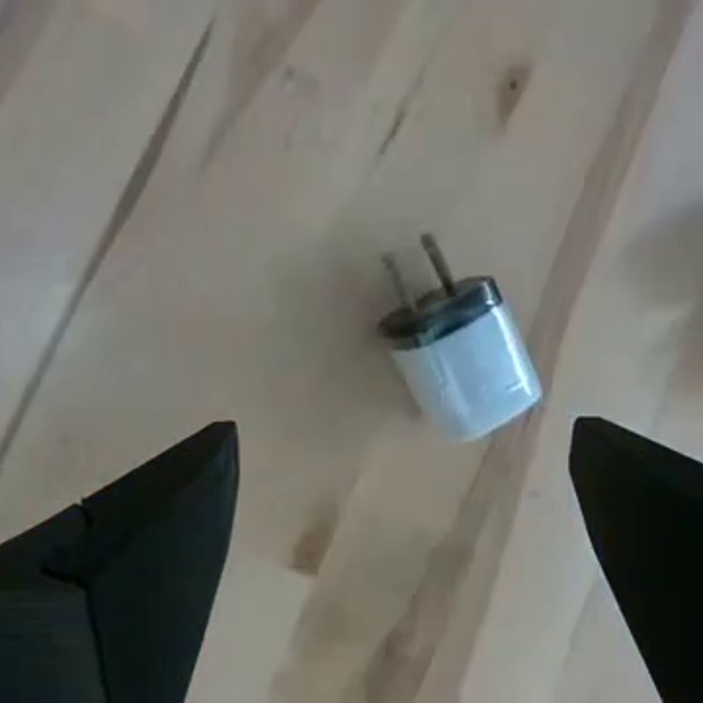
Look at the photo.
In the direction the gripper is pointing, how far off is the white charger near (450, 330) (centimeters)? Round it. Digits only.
5
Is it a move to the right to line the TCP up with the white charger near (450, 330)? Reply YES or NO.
YES
